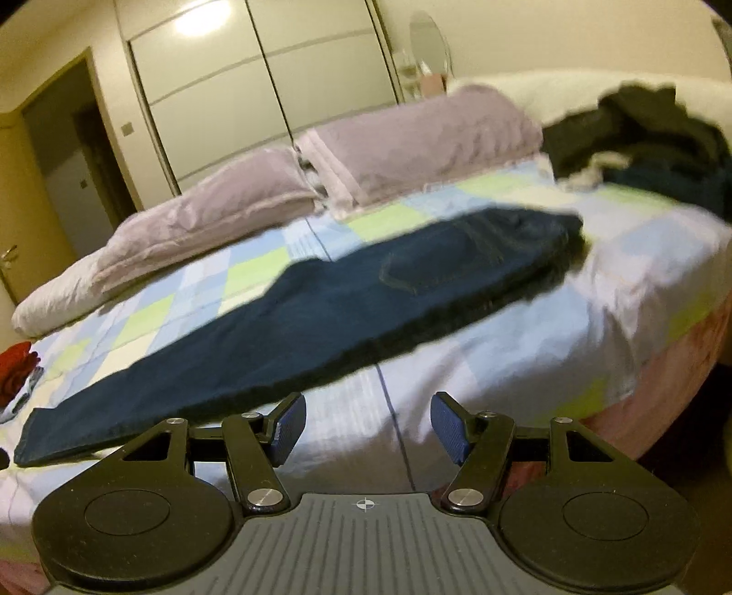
The real-world distance between pixel (430, 304) and pixel (456, 341) is approximately 47 millimeters.
Relative to the camera, pixel (456, 341) sits at a depth of 297 millimeters.
Pixel (321, 180) is at a depth of 904 millimeters.
From the viewpoint, pixel (180, 129) is farther than pixel (430, 304) by approximately 1444 millimeters.
The camera sees pixel (158, 341) at a depth of 520 millimeters.
In this image, the depth of pixel (388, 296) is roughly 376 millimeters.
